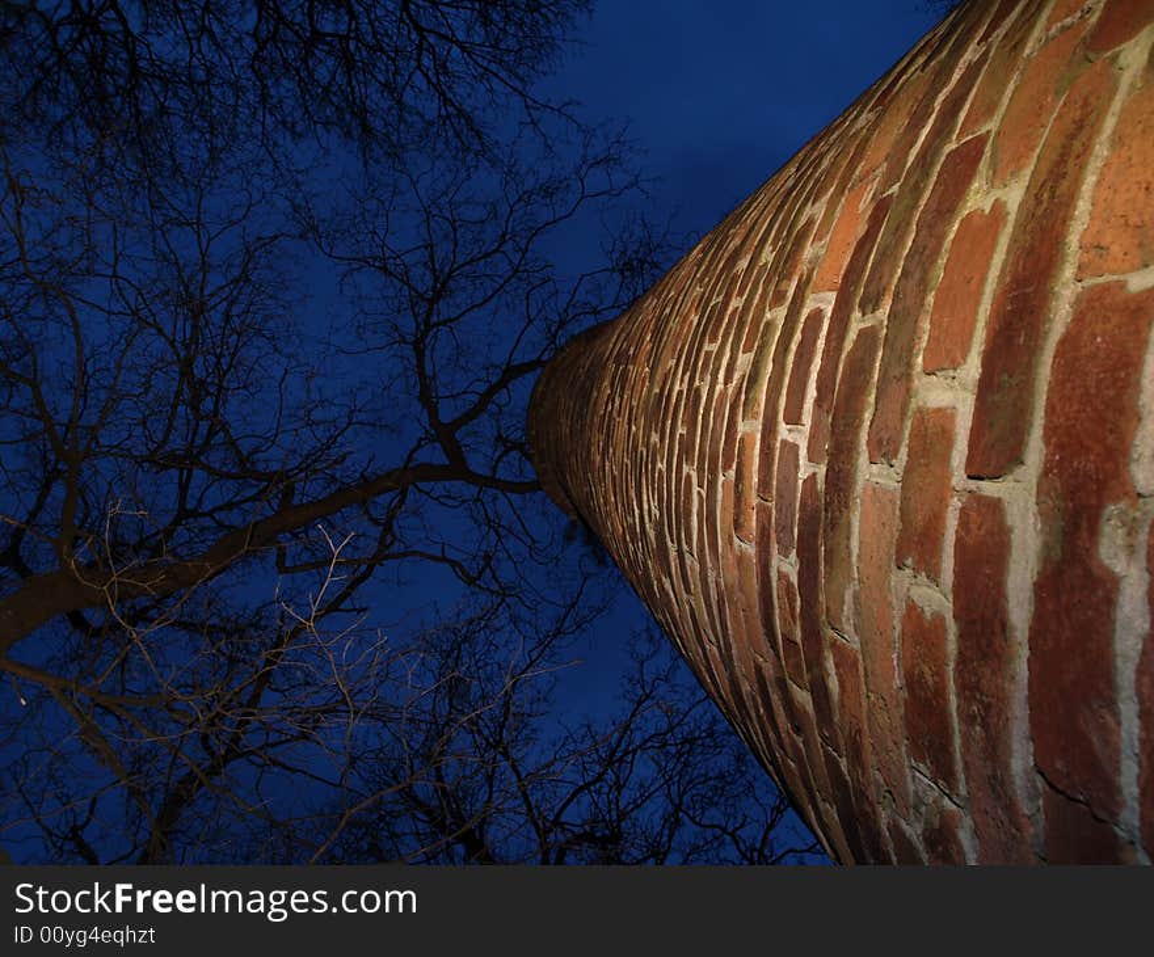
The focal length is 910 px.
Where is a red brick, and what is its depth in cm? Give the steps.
Position in the image: (1034, 278)
Edges: (978, 475), (1089, 70)
Span in the image = sqrt((1089 - 978)^2 + (475 - 70)^2) = 420 px
Physical span ≈ 24.0 cm
Depth = focal length * physical span / span in the image = 910 * 24.0 / 420 = 52.0 cm
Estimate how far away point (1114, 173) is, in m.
0.482
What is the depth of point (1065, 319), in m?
0.488
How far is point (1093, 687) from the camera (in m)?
0.472
